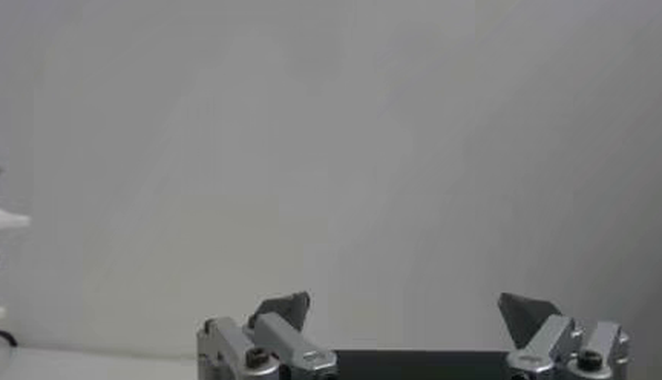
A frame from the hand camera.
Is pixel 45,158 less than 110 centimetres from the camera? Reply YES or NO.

YES

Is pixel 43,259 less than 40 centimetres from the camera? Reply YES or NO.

NO

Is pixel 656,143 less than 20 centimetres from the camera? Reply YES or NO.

NO

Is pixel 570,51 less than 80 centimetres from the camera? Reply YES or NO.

YES

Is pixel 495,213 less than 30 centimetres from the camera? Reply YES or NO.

NO

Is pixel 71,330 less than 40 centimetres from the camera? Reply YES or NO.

NO

